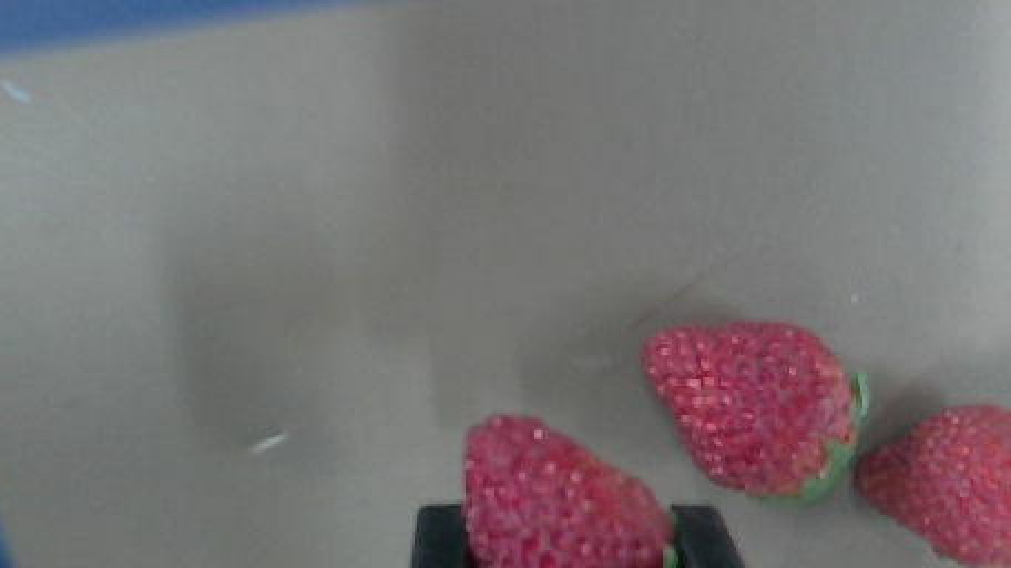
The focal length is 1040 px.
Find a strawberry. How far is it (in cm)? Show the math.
Position in the image: (570, 535)
Edges: (471, 558), (675, 558)
Span in pixels = 675 - 471 = 204 px
Real span ≈ 2.7 cm
Depth = focal length × real span / span in pixels = 1040 × 2.7 / 204 = 13.8 cm
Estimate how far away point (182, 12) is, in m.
0.149
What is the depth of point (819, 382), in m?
0.169
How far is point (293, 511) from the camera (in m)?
0.181
